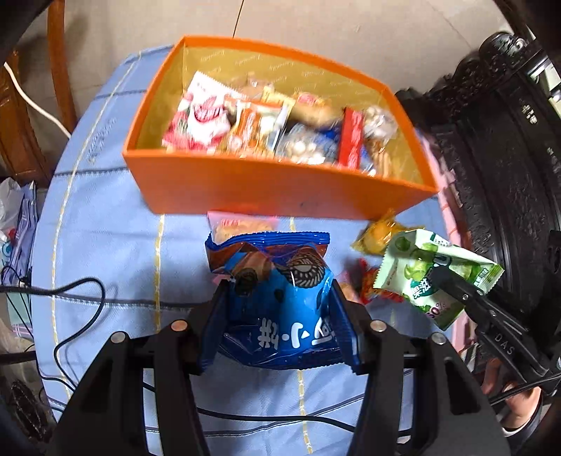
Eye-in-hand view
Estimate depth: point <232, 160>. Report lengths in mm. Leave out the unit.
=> 143
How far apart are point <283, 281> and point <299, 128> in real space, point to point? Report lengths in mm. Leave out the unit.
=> 224
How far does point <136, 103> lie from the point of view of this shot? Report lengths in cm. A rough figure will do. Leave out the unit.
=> 25
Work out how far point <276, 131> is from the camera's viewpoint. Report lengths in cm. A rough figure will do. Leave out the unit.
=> 22
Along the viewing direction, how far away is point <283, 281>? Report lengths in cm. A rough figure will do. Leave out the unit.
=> 11
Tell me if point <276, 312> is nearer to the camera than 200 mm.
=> Yep
